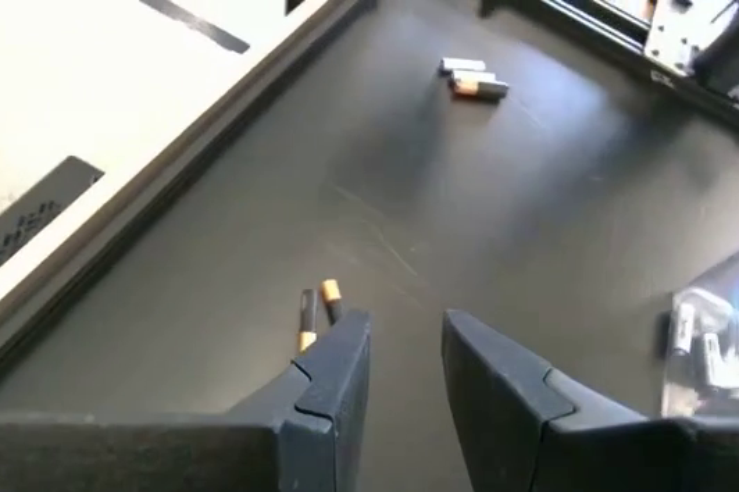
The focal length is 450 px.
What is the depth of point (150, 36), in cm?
149.5
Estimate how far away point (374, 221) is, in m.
0.339
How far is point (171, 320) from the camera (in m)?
0.275
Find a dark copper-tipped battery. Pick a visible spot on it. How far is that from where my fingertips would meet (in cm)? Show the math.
Where the fingertips would meet: pixel (406, 332), depth ≈ 11.0 cm
Dark copper-tipped battery: pixel (489, 91), depth ≈ 42.6 cm
Forward = object depth - fingertip depth = 42.6 - 11.0 = 31.6 cm
Right of the fingertips ≈ 10.8 cm
Down from the fingertips ≈ -17.4 cm
Total distance = sqrt(forward^2 + right^2 + down^2) = sqrt(31.6^2 + 10.8^2 + (-17.4)^2) = 37.7 cm
